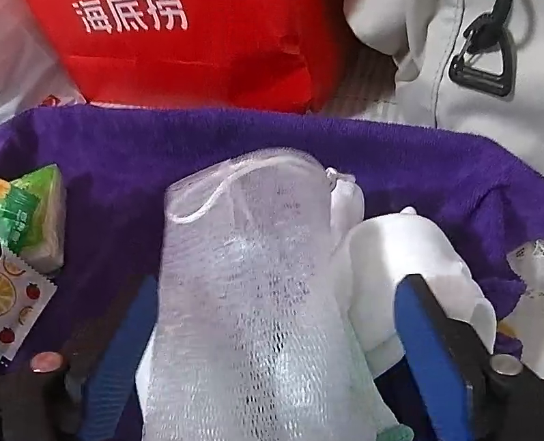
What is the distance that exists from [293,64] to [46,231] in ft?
0.589

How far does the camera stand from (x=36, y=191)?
0.245m

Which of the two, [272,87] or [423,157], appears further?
[272,87]

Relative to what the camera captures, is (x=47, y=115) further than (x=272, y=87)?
Yes

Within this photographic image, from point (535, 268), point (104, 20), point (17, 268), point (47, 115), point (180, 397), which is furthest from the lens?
point (47, 115)

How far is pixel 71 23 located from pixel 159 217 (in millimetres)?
160

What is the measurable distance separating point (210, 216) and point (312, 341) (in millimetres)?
60

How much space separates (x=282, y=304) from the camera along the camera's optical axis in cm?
14.1

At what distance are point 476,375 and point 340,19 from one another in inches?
9.41

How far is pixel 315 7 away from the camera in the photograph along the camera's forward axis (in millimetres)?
213

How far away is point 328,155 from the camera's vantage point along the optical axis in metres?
0.226

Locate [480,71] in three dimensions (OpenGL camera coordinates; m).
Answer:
(0.099, 0.068, -0.173)

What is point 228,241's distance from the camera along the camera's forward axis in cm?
15.3

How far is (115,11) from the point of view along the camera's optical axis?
0.754 ft

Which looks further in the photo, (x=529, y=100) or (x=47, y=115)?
(x=47, y=115)

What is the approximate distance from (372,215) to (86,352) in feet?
0.552

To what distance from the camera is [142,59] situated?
0.261 metres

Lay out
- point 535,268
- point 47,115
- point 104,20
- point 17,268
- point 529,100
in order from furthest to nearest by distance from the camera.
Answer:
point 47,115 → point 104,20 → point 17,268 → point 535,268 → point 529,100

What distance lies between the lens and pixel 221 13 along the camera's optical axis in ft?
0.680

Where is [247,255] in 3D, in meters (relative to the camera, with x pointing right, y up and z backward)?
(-0.009, -0.013, -0.150)

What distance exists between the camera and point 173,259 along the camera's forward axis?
6.33 inches

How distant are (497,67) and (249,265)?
143 mm

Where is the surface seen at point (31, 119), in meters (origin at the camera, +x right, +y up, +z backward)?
(-0.190, 0.074, -0.286)
